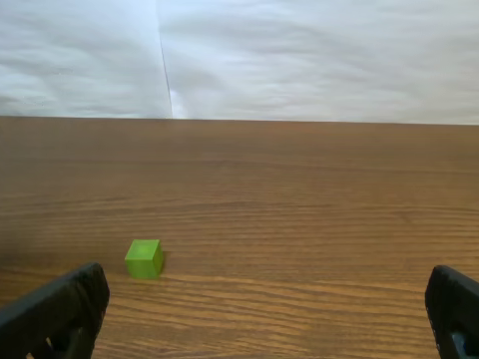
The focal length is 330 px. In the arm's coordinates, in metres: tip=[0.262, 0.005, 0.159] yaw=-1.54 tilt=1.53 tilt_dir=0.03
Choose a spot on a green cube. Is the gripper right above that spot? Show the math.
Green cube: at (145, 257)
Spot straight below the gripper: below the picture
Offset right in the picture ≈ -0.118 m
Offset up in the picture ≈ 0.155 m
Picture right, in the arm's axes = (cos(yaw), sin(yaw)) = (cos(-1.54), sin(-1.54)) = (0.031, -1.000)
Picture up, in the arm's axes = (-sin(yaw), cos(yaw)) = (1.000, 0.031)
Move = offset right × picture right + offset up × picture up = -0.118 × (0.031, -1.000) + 0.155 × (1.000, 0.031) = (0.151, 0.123) m
Goal = tip + move = (0.262, 0.005) + (0.151, 0.123) = (0.413, 0.128) m
Length of the move = √(0.151² + 0.123²) = 0.195 m
Lined up (within 0.02 m)? 0.195 ≥ 0.02, so no
